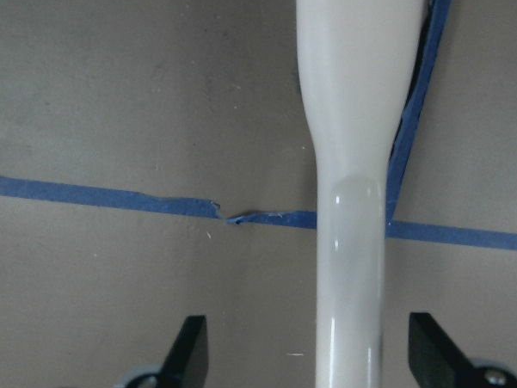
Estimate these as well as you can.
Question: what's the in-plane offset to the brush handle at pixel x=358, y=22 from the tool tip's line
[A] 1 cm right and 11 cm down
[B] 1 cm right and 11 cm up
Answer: [B] 1 cm right and 11 cm up

